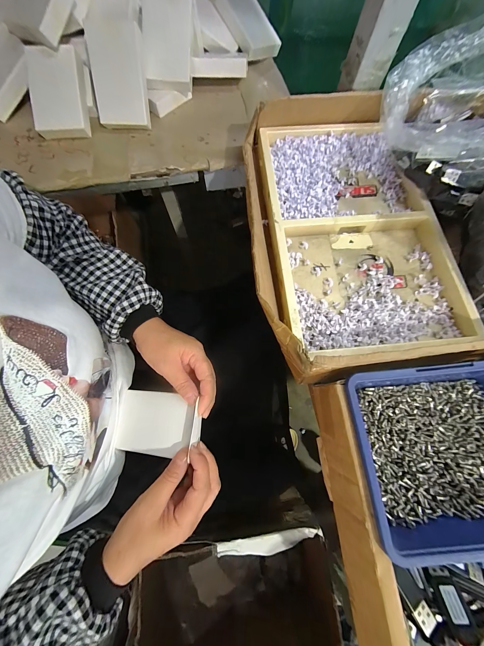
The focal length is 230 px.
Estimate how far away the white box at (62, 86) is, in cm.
34.9
